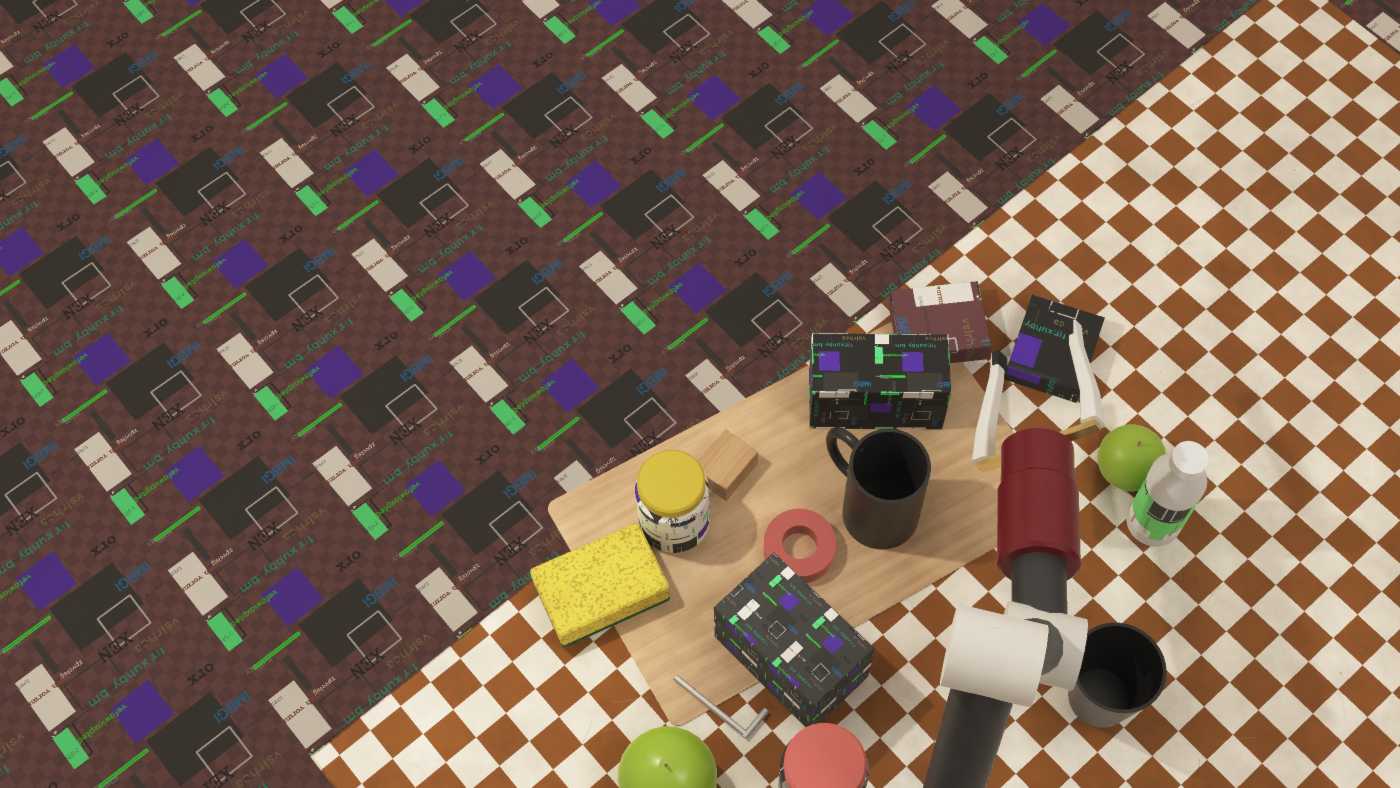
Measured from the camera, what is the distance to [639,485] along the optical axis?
1487 mm

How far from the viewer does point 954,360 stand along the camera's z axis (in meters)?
1.64

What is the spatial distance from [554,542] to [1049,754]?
1.14m

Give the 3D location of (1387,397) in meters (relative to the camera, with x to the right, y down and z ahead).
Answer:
(0.642, 0.003, 1.619)

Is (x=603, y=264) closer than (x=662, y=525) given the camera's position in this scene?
No

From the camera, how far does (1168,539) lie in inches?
60.86

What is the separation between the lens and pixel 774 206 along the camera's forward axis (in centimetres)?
274.1

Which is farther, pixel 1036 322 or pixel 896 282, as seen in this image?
pixel 896 282

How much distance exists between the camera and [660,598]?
1.53 m

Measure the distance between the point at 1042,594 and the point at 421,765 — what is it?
553 mm

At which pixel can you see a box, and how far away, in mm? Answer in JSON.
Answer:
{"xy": [1050, 348], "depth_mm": 1618}

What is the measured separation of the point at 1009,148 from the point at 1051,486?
4.987 feet

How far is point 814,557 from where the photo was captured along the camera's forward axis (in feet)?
5.04

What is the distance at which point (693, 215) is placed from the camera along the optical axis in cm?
273.7

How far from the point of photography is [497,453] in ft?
8.40

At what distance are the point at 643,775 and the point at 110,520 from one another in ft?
4.57

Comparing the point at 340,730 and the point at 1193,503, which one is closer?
the point at 1193,503

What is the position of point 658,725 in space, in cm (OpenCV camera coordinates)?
(-3.6, 28.6, 149.5)
